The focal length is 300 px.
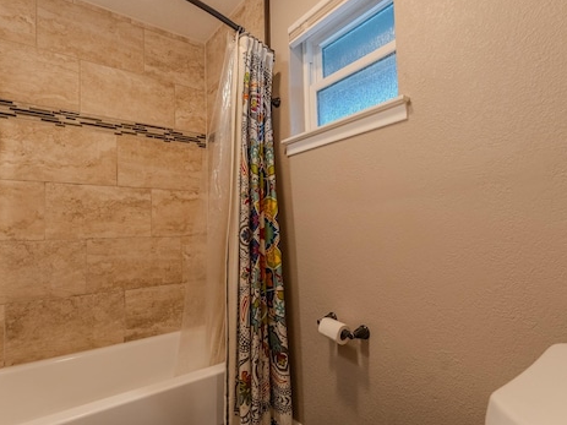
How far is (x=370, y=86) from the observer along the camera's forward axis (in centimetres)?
130

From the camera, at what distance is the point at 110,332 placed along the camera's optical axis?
1.73 m

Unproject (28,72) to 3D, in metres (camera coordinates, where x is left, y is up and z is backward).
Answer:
(1.38, 0.75, -1.54)

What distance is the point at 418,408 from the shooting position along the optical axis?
1004mm

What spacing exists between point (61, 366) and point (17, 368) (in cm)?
19

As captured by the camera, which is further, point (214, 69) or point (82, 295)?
point (214, 69)

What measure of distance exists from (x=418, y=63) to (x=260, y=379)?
54.7 inches

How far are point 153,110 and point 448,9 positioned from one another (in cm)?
170

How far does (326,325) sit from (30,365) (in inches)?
60.3

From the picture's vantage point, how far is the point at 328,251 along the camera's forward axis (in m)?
1.30

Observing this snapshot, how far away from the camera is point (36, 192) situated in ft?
5.04

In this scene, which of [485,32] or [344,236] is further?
[344,236]

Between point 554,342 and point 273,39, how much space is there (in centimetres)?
165

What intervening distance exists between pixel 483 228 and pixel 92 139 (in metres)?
1.96

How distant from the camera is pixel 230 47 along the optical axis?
144 centimetres

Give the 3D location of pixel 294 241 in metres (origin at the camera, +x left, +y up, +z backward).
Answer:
(-0.05, -0.15, -1.46)

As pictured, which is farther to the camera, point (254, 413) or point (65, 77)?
point (65, 77)

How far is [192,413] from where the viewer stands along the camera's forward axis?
128 cm

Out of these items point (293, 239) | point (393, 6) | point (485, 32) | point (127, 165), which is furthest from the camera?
point (127, 165)

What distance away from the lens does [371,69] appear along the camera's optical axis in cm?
130

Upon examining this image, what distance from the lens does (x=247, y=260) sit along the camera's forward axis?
1.31 meters

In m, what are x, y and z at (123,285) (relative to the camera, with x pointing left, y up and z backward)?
(1.00, -0.46, -1.78)

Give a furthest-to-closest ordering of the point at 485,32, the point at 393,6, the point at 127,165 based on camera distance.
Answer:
the point at 127,165 → the point at 393,6 → the point at 485,32
